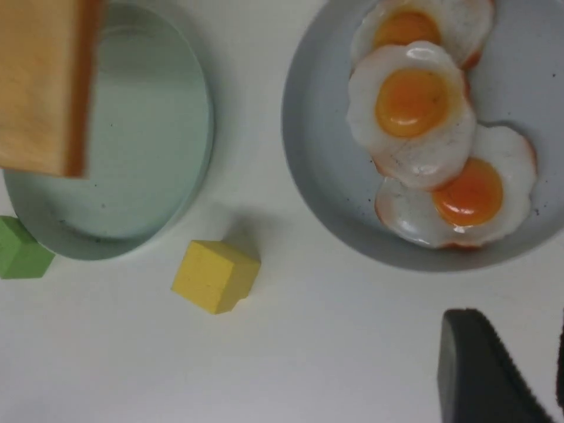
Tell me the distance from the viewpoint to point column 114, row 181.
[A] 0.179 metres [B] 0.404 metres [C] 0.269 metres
[B]
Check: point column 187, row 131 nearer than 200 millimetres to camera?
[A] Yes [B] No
[B]
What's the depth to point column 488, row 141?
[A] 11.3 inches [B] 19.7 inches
[A]
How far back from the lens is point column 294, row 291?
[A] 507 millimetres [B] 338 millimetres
[B]
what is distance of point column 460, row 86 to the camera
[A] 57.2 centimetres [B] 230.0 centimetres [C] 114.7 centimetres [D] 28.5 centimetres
[D]
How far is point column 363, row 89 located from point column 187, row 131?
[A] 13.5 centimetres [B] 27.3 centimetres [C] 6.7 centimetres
[A]
